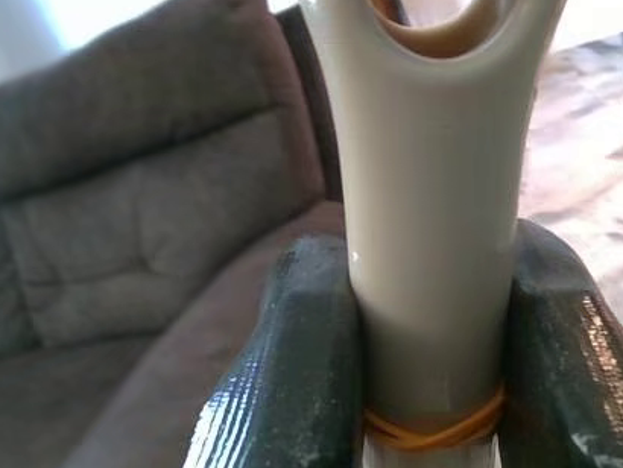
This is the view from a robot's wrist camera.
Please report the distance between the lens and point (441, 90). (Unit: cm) 5.9 centimetres
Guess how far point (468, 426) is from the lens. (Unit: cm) 8.0 centimetres
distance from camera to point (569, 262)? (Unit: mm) 78 millimetres
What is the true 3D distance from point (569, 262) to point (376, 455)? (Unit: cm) 3.7 centimetres
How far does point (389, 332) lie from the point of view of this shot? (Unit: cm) 7.4 centimetres
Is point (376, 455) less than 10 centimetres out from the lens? yes
